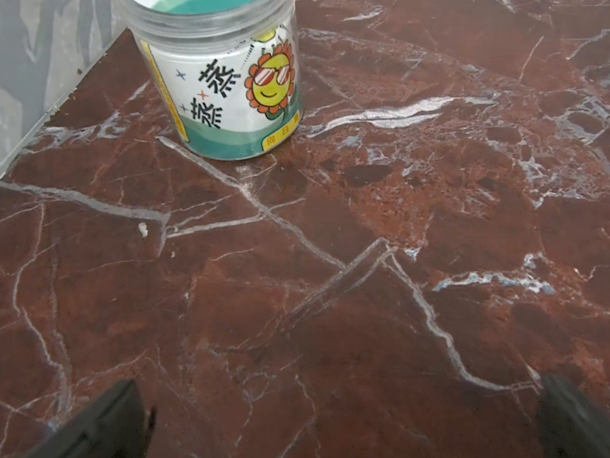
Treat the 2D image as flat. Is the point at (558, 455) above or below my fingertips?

Below

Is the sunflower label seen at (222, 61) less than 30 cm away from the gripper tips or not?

Yes

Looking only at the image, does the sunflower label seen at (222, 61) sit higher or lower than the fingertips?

Higher

